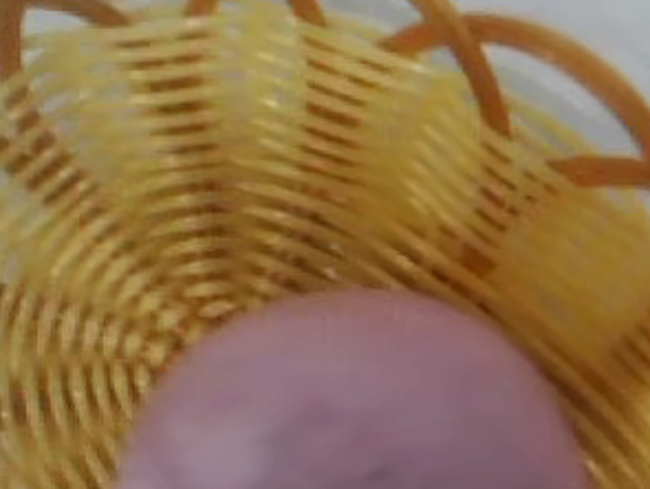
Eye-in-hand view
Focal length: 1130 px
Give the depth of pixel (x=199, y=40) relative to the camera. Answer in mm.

156

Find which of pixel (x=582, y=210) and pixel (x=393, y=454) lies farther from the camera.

pixel (x=582, y=210)

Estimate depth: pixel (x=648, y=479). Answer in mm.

149

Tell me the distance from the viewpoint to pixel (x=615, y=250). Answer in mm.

151

